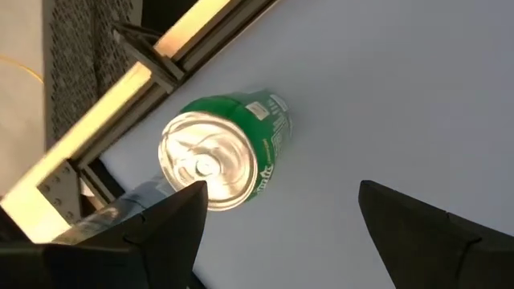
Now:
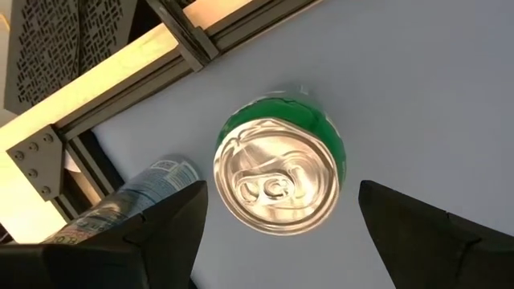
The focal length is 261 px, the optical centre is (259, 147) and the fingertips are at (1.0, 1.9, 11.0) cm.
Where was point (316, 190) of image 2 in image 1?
[240, 166]
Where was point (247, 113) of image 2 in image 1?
[181, 112]
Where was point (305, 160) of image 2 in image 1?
[224, 140]
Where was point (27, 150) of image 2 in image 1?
[51, 183]
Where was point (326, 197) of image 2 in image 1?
[250, 171]
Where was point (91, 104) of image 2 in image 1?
[95, 137]
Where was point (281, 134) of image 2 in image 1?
[202, 122]
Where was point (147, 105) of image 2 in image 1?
[138, 129]
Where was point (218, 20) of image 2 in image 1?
[181, 47]
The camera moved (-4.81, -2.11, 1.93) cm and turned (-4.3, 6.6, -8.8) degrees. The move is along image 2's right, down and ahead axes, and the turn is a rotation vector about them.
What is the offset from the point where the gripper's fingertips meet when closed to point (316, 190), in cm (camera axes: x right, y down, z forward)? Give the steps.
Match in image 1: (240, 166)
Lens distortion: small
Corrected for the turn = (240, 166) rotated by (4.3, -6.6, 8.8) degrees = (208, 141)
Disparity in x = 208 - 316 = -108 px
Pixels from centre = 208 - 259 = -51 px
Depth = (focal length * move right - pixels from centre * move ahead) / disparity = (261 * (-4.81) - (-51) * 1.93) / (-108) = (-1255.41 - (-98.43)) / (-108) = -1156.98 / (-108) = 10.7 cm
Right of the camera = (x - centre x) * depth / focal length = (316 - 259) * 10.7 / 261 = 2.3 cm
Down from the camera = (y - centre y) * depth / focal length = (190 - 147) * 10.7 / 261 = 1.8 cm
From the fingertips = (right, down, depth) - fingertips = (2.3, 1.8, 10.7) - (1.0, 1.9, 11.0) = (1.3, -0.1, -0.3) cm
Between the fingers? yes
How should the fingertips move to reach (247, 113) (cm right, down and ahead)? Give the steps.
Match in image 1: (181, 112)
Lens distortion: small
Corrected for the turn = (181, 112) rotated by (4.3, -6.6, 8.8) degrees = (154, 75)
Disparity in x = 154 - 247 = -93 px
Pixels from centre = 154 - 259 = -105 px
Depth = (focal length * move right - pixels from centre * move ahead) / disparity = (261 * (-4.81) - (-105) * 1.93) / (-93) = (-1255.41 - (-202.65)) / (-93) = -1052.76 / (-93) = 11.3 cm
Right of the camera = (x - centre x) * depth / focal length = (247 - 259) * 11.3 / 261 = -0.5 cm
Down from the camera = (y - centre y) * depth / focal length = (113 - 147) * 11.3 / 261 = -1.5 cm
From the fingertips = (right, down, depth) - fingertips = (-0.5, -1.5, 11.3) - (1.0, 1.9, 11.0) = (-1.5, -3.4, 0.3) cm
Between the fingers? no
